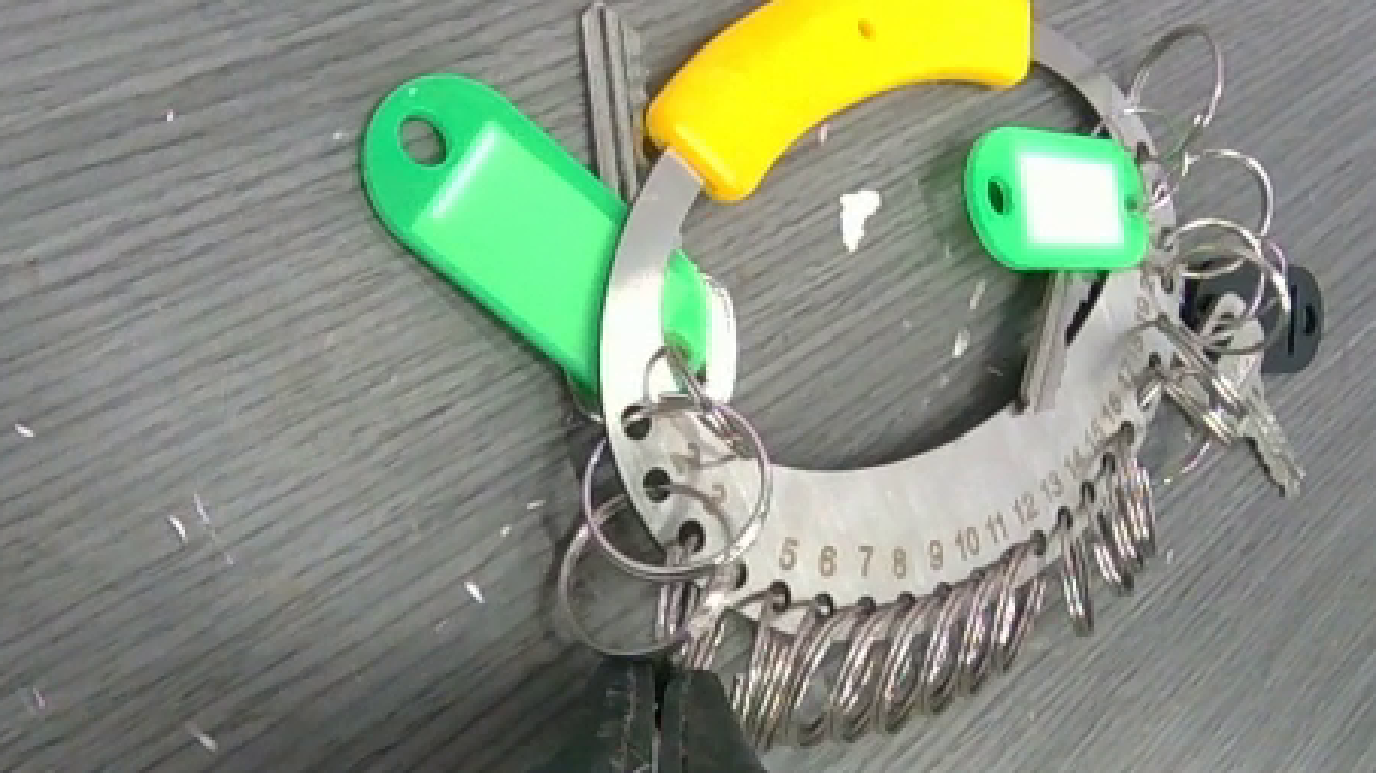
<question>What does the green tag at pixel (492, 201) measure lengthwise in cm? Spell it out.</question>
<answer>three centimetres</answer>
